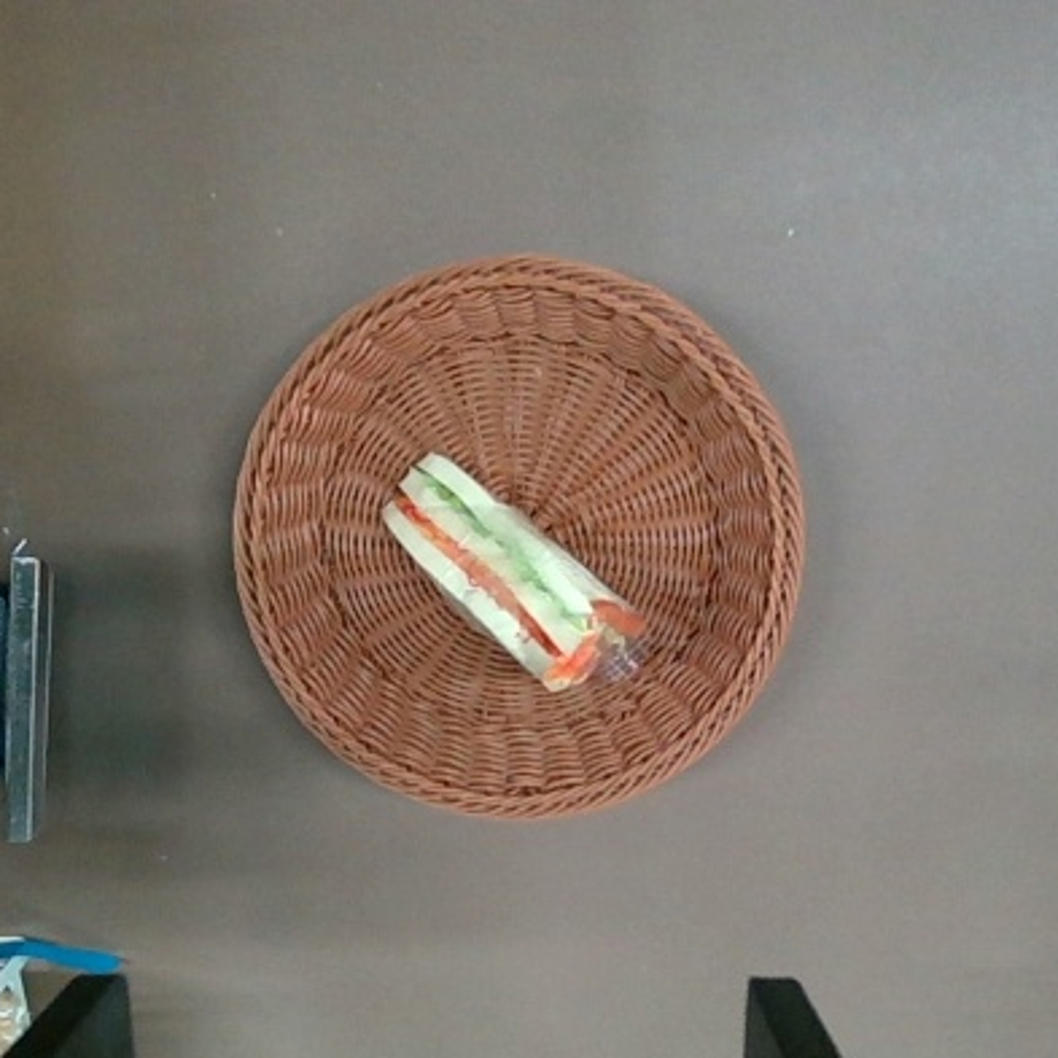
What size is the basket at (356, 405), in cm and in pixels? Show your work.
Actual size ≈ 29.2 cm
Edges: (232, 537), (803, 537)
Size in the image = 803 - 232 = 571 px
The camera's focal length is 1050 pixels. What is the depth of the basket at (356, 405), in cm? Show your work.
Depth = focal length * actual size / size in the image = 1050 * 29.2 / 571 = 53.7 cm
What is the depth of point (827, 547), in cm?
58.7
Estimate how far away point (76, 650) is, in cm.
61.9
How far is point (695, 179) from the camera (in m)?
0.535
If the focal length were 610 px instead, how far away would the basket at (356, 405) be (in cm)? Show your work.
Depth = focal length * actual size / size in the image = 610 * 29.2 / 571 = 31.2 cm
